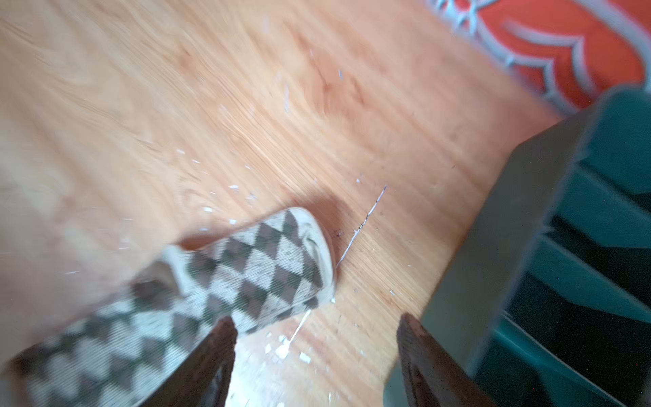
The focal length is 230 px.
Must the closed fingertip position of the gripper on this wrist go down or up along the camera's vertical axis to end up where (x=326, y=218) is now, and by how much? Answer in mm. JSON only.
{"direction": "up", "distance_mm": 31}

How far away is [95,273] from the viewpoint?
0.216m

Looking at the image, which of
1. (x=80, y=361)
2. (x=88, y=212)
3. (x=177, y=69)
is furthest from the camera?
(x=177, y=69)

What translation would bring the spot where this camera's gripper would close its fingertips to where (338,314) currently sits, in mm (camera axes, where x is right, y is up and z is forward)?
(19, -53, 119)

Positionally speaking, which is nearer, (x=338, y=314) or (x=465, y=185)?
(x=338, y=314)

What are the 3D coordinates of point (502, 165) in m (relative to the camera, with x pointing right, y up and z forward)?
(0.194, 0.031, 0.240)

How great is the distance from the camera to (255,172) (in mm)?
234

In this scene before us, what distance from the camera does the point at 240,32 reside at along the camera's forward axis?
25.9 centimetres

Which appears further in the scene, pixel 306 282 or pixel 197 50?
pixel 197 50

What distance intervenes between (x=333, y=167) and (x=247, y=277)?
12.9cm

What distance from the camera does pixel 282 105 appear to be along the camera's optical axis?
24.6 centimetres

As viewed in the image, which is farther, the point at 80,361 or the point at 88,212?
the point at 88,212

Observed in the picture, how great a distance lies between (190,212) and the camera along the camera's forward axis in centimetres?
22.7

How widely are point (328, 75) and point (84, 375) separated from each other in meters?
0.345

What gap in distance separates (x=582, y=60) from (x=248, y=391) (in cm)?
44.4

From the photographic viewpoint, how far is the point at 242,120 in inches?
9.54

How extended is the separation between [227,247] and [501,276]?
0.705 ft

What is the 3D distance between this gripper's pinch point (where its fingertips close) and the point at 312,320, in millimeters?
131

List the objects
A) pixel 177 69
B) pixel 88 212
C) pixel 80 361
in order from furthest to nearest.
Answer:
pixel 177 69 → pixel 88 212 → pixel 80 361

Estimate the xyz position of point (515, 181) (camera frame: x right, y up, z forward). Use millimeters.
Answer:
(175, 13, 202)

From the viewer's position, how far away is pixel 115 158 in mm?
233

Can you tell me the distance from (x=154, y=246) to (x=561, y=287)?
37.5 cm

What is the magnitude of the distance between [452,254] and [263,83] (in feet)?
0.841

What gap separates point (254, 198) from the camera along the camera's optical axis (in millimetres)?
230

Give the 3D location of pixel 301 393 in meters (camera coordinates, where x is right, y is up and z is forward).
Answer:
(-0.015, -0.163, 0.203)

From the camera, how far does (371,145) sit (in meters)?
0.240

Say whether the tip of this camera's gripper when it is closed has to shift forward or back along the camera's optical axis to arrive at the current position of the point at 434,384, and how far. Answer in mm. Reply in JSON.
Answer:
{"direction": "back", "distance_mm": 27}
